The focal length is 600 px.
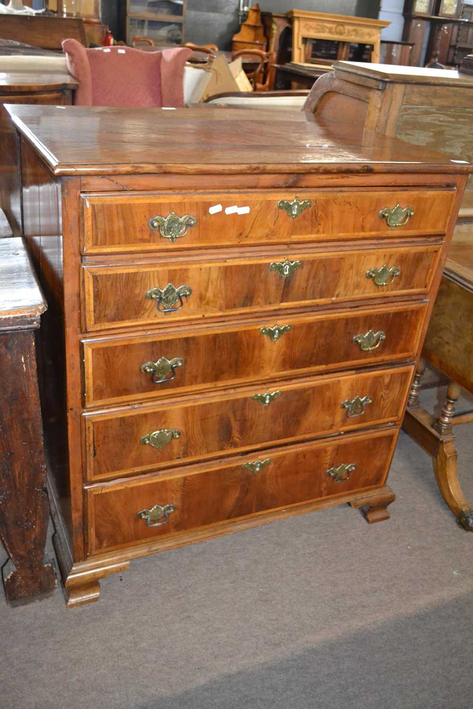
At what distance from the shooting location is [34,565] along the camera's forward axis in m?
1.76

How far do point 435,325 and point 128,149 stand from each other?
1.37 m

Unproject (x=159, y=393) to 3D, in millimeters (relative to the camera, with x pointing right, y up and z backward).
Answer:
(-205, -104, -1589)

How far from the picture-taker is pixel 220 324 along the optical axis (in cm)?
157

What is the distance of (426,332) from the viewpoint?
2303 mm

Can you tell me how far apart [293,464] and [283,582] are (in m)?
0.40

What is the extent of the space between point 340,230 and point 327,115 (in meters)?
0.96

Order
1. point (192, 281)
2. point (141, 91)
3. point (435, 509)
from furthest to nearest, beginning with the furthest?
point (141, 91) → point (435, 509) → point (192, 281)

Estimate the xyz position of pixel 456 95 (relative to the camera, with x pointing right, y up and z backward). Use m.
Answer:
(0.82, 0.97, -2.22)

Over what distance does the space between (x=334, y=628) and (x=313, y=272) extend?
1090 millimetres

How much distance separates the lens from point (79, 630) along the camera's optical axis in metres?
1.74

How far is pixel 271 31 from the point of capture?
9.82 meters

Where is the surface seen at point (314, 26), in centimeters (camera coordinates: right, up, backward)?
(128, 539, -977)

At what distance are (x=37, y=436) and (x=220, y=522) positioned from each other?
26.7 inches

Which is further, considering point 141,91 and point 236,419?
point 141,91

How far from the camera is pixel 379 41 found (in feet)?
34.0

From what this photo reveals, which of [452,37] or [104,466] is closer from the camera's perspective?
[104,466]

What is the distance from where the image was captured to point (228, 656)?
1.71 metres

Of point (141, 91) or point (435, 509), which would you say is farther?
point (141, 91)

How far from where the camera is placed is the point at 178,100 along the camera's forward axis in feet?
14.4

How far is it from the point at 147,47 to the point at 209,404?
686cm

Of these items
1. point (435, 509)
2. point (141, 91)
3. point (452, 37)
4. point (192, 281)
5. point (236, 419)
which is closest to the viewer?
point (192, 281)

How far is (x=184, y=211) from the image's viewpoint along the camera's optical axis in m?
1.37
